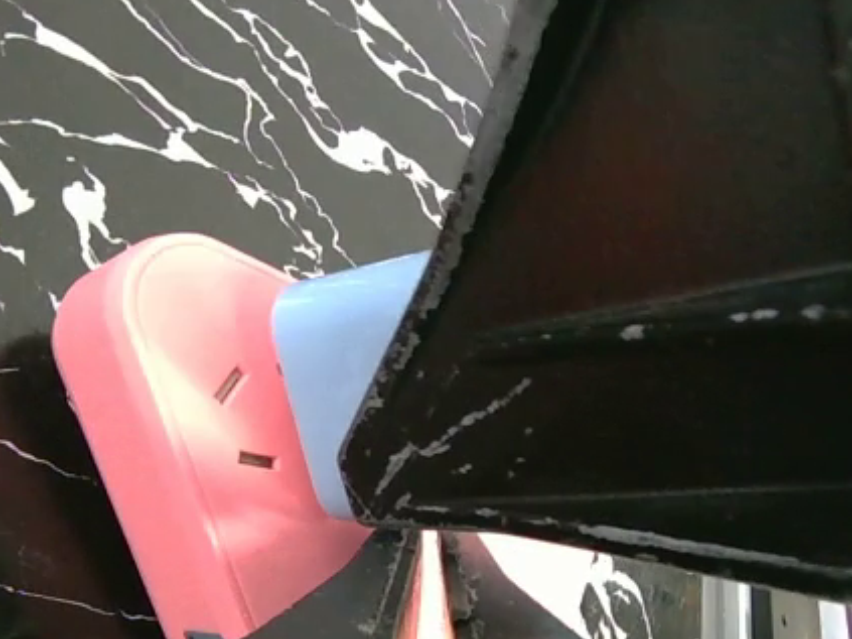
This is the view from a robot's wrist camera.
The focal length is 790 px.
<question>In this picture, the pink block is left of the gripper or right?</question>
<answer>left</answer>
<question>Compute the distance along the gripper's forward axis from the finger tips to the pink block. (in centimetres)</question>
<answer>around 1.6 centimeters</answer>
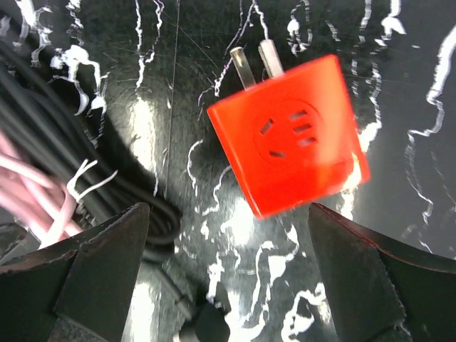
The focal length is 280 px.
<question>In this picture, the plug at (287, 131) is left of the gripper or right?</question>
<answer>right</answer>
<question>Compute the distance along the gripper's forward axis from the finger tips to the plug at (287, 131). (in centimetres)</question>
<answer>around 1.2 centimeters</answer>
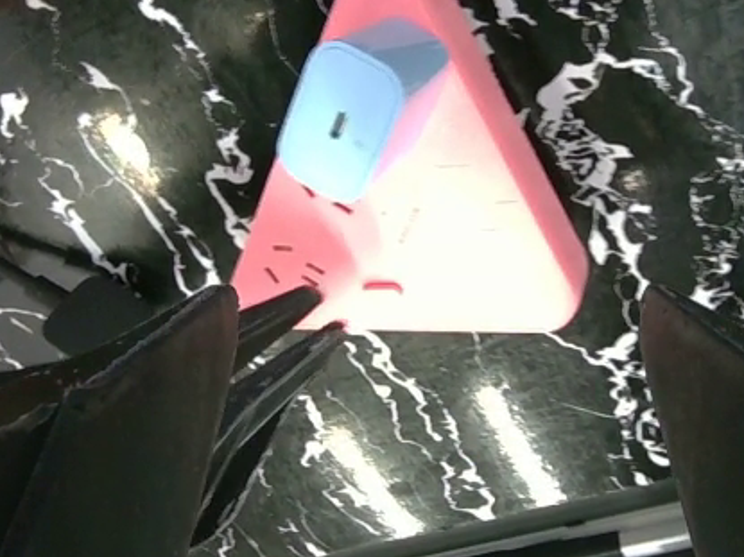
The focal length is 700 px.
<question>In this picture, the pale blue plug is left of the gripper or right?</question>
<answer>left</answer>
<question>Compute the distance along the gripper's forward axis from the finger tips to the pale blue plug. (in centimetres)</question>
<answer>around 5.7 centimeters</answer>
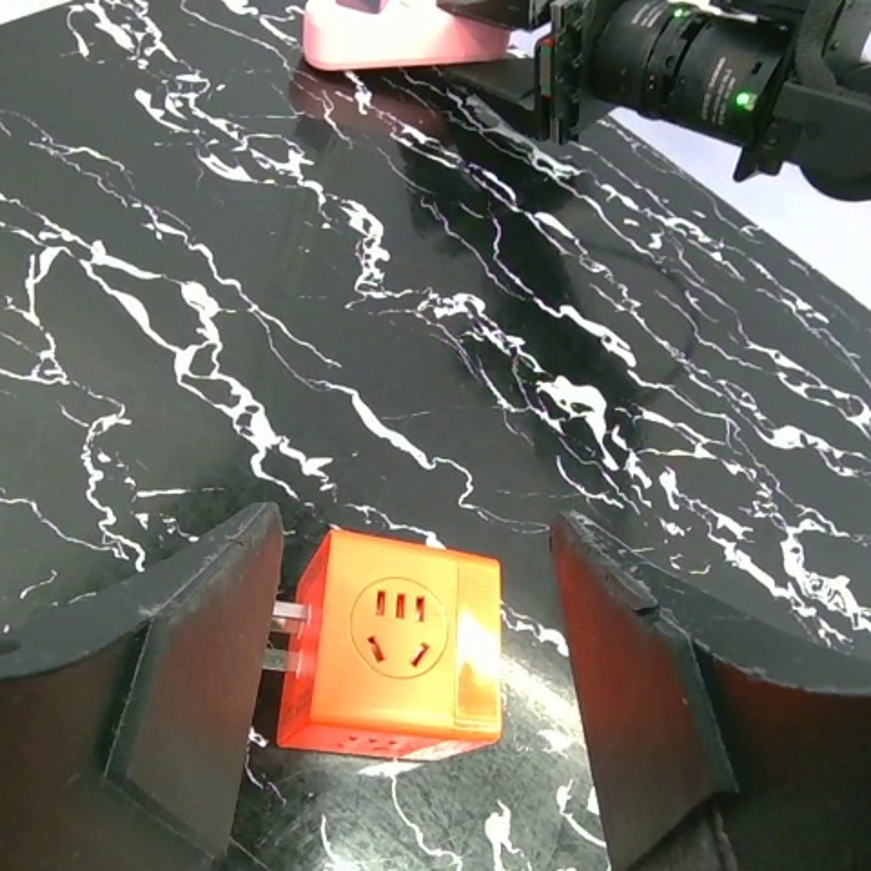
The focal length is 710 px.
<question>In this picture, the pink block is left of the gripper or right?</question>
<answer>left</answer>
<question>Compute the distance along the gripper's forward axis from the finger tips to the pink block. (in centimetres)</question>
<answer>around 38.4 centimeters</answer>
